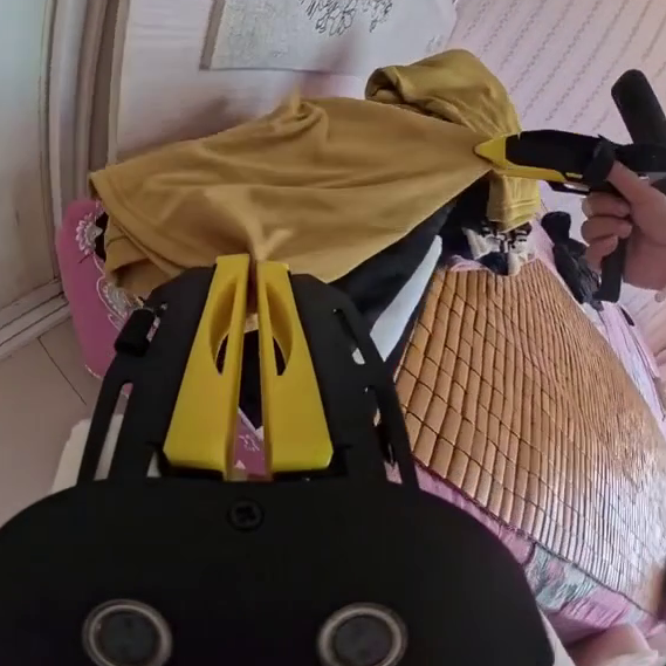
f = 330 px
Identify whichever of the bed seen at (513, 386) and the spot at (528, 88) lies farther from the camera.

the spot at (528, 88)

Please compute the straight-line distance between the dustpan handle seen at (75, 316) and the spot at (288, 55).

dustpan handle not visible

